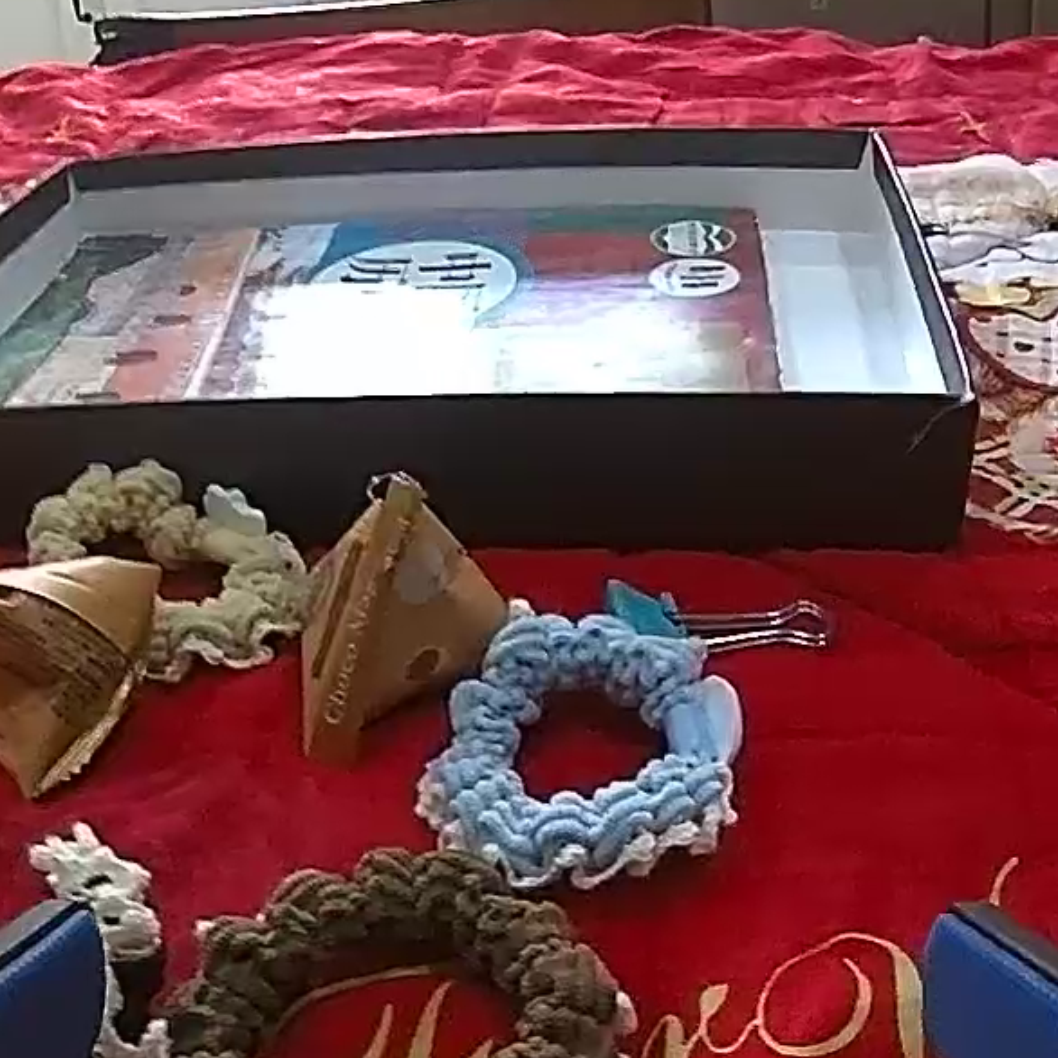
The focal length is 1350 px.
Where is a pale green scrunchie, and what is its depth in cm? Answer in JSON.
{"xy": [111, 504], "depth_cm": 31.7}
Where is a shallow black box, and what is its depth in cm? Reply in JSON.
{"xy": [802, 463], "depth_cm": 30.5}
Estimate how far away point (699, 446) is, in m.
0.306
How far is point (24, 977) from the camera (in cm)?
10.4
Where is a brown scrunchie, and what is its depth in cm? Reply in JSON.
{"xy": [412, 903], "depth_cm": 21.9}
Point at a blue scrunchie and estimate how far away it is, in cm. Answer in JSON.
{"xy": [542, 838], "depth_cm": 23.0}
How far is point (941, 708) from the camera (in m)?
0.269
